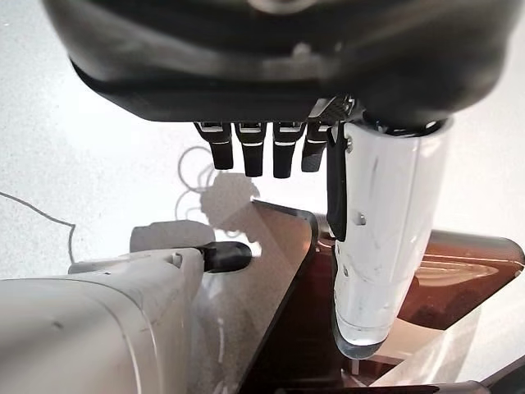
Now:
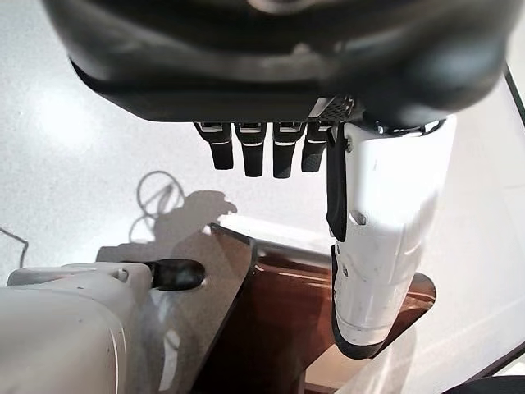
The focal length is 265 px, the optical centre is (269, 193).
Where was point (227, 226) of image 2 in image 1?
[271, 201]
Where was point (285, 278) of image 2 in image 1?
hidden
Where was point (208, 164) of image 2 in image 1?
hidden
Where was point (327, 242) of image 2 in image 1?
hidden
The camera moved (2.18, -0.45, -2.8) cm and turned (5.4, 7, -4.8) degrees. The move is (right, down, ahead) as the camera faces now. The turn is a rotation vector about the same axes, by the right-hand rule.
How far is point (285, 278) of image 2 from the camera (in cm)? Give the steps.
In image 1: hidden, so can't triangulate
Depth ≈ 27.3 cm
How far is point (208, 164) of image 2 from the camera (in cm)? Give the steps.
In image 1: hidden, so can't triangulate
Depth ≈ 64.1 cm
